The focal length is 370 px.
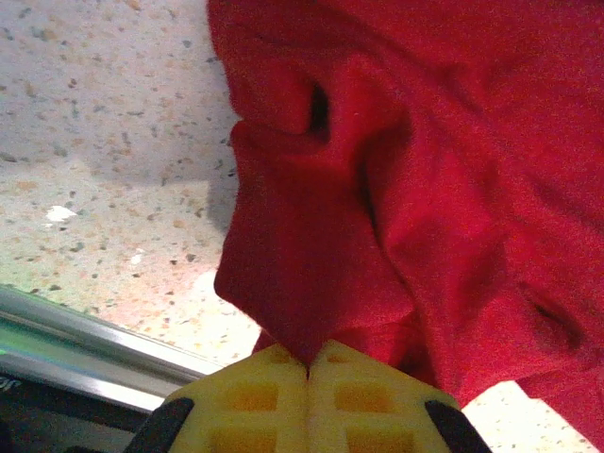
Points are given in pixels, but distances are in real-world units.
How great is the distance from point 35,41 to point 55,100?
0.017 metres

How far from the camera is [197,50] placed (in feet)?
0.401

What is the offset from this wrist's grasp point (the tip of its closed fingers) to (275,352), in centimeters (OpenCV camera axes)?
(-0.7, -0.6, -1.2)

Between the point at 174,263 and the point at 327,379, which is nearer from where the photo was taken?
the point at 327,379

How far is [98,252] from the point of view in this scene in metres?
0.130

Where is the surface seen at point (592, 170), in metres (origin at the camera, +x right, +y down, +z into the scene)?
(0.120, -0.023, 0.150)

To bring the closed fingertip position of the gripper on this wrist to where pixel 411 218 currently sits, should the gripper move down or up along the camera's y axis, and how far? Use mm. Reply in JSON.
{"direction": "up", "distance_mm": 37}

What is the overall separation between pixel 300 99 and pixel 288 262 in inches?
2.08

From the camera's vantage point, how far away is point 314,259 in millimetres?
103

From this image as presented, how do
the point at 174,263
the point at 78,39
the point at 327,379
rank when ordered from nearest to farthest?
the point at 327,379 < the point at 78,39 < the point at 174,263

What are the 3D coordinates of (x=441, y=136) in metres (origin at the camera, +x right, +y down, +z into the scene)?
(0.050, -0.032, 0.130)

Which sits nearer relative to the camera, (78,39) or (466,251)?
(78,39)

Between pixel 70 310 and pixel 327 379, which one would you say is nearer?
pixel 327 379

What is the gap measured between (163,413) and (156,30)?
11.3cm

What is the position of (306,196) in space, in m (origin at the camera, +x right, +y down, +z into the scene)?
(0.001, -0.009, 0.114)

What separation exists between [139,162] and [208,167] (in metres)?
0.023

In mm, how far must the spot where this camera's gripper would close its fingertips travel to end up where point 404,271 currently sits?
49

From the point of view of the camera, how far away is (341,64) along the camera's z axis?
111mm

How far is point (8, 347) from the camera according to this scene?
0.431 ft

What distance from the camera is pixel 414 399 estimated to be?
2.47 inches

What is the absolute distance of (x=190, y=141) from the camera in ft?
0.421

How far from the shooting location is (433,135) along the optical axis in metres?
0.128

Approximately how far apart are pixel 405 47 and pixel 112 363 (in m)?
0.161

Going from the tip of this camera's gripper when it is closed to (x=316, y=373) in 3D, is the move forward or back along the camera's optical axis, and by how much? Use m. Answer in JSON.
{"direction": "back", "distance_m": 0.021}

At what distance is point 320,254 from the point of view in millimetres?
105

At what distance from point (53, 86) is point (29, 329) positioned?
0.087 m

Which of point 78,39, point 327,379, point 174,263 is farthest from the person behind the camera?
point 174,263
